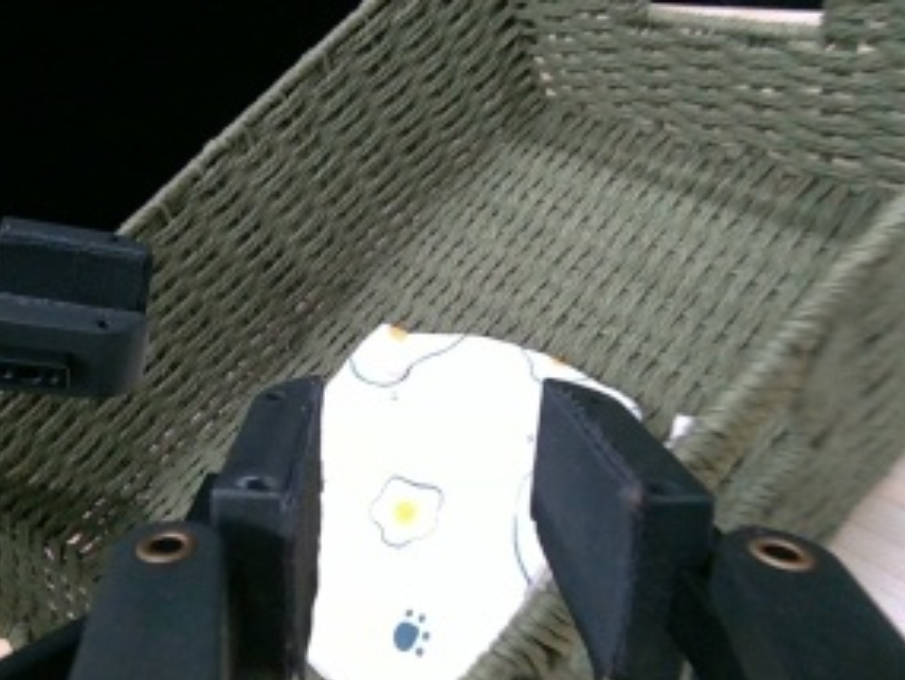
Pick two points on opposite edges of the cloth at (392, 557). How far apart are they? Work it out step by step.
Physical size ≈ 15.2 cm
Edge pixels: (324, 678), (514, 344)
Size in pixels = √((514 − 324)² + (678 − 344)²) = 384 px
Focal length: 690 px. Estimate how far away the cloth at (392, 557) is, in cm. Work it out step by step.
Distance = focal length × physical size / size in pixels = 690 × 15.2 / 384 = 27.3 cm
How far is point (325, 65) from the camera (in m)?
0.330
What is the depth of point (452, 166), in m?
0.402
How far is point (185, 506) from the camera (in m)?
0.361
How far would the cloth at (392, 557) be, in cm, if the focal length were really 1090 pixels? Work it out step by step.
Distance = focal length × physical size / size in pixels = 1090 × 15.2 / 384 = 43.1 cm
